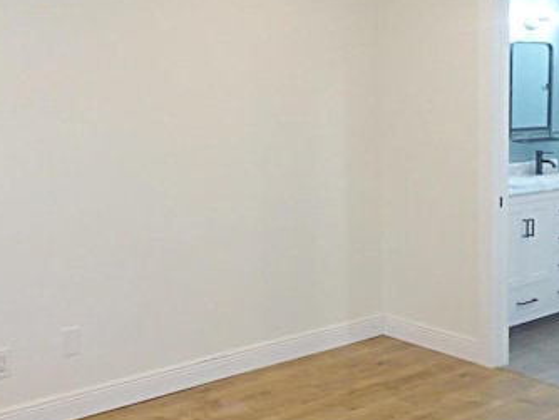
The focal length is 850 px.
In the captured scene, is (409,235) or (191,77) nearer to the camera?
(191,77)

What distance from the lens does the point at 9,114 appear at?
11.5 ft

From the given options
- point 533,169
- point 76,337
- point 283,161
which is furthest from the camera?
point 533,169

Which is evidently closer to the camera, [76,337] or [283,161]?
[76,337]

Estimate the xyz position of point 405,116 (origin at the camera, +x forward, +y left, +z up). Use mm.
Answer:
(4833, -708, 526)

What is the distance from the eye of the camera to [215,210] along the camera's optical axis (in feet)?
13.9

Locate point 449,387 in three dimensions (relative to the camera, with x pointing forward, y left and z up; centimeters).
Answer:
(424, -84, -88)

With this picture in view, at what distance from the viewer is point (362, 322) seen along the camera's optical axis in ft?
16.4

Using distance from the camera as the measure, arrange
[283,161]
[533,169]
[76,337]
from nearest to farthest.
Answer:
[76,337] → [283,161] → [533,169]

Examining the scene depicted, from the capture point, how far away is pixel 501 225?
450 cm

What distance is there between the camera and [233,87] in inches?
168

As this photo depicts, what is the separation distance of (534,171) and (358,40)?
1.92 meters

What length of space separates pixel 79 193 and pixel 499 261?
220cm

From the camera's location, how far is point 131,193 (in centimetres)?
392

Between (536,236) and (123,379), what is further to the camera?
(536,236)

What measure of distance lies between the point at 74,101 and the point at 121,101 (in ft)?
0.76

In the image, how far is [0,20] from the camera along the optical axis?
346 centimetres

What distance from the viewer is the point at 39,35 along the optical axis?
356 centimetres

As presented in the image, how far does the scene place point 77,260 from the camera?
3.78 metres

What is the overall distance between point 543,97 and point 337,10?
2122 mm

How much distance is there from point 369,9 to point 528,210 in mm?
1493

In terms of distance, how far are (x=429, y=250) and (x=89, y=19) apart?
2.26 m

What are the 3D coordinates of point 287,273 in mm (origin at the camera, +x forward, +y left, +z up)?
(4600, -39, -344)
